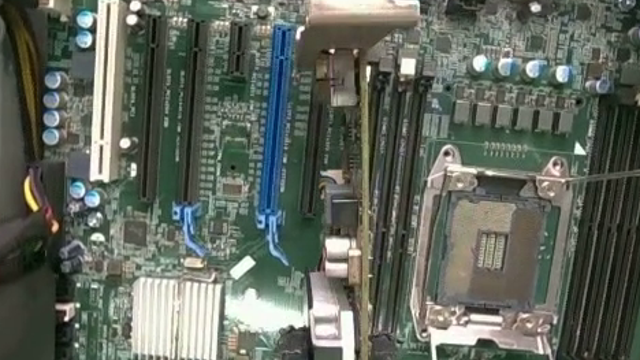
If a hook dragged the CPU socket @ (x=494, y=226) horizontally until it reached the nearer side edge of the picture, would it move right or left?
right

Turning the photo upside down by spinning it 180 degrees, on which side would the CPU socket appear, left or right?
left

